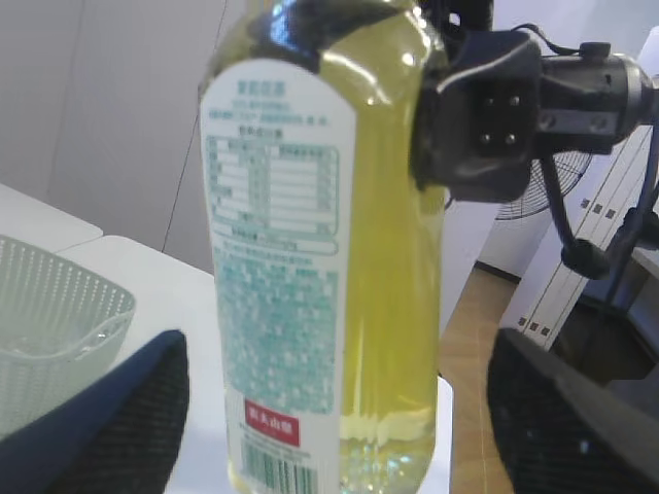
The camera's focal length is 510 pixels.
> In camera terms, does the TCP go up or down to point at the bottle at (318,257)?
up
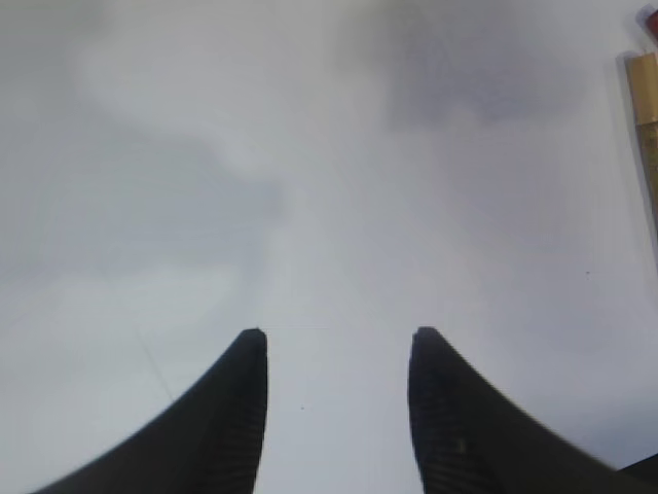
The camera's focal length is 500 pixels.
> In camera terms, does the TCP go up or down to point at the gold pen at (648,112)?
up
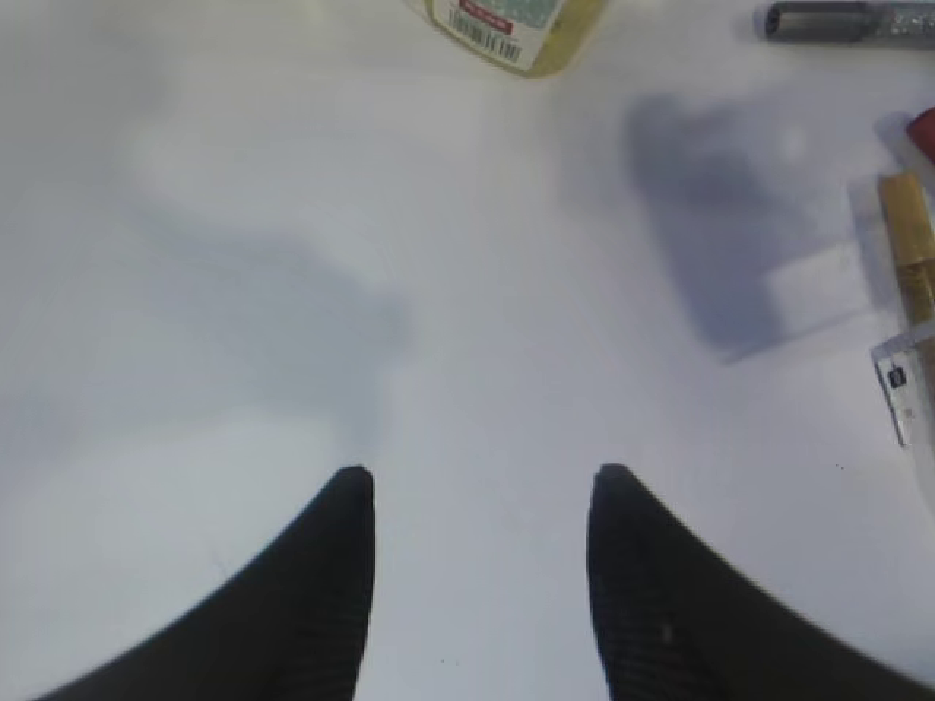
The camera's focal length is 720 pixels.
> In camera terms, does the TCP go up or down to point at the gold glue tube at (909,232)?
up
